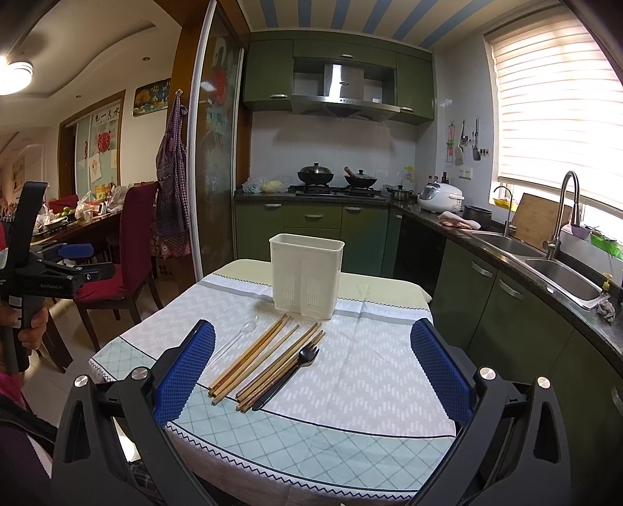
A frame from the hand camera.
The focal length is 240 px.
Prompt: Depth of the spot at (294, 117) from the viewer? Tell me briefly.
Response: Approximately 210.3cm.

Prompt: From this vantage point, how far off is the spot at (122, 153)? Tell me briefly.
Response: 210.7cm from the camera.

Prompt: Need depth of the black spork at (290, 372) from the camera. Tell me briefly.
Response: Close to 35.0cm.

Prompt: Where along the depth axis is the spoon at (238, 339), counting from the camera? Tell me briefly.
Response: Depth: 42.0cm.

